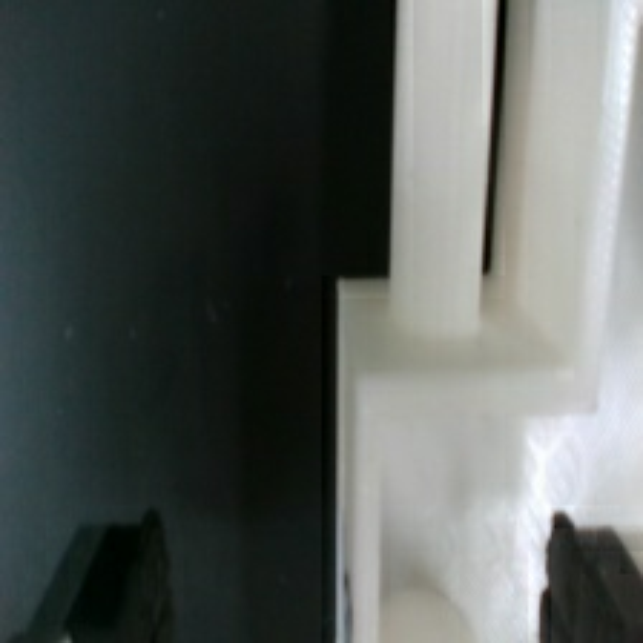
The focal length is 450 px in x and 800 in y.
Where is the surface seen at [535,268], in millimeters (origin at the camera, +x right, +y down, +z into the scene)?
(36, -5, 79)

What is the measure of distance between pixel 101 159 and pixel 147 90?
0.011m

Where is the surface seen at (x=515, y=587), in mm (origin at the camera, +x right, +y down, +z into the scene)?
(42, 34, 102)

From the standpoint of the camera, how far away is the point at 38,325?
8.8cm

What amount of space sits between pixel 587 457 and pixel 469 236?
4.8 centimetres

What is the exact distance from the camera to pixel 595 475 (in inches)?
3.89

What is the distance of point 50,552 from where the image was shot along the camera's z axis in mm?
97

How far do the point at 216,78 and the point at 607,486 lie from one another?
0.310ft

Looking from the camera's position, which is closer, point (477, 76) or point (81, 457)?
point (477, 76)

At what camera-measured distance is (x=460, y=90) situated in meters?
0.070

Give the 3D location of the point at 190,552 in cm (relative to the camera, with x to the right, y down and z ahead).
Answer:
(-2.9, 2.9, 9.8)

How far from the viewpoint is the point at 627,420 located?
0.318 ft

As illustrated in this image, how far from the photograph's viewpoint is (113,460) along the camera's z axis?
94mm

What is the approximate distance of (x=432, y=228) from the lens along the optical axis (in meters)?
0.073

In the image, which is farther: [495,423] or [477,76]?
[495,423]

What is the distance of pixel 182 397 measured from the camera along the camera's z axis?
9.2 centimetres

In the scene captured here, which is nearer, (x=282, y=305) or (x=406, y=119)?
(x=406, y=119)

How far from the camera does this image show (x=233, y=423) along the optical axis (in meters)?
0.094

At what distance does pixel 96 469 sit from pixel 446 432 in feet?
0.238

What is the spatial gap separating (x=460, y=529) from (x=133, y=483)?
0.070 m
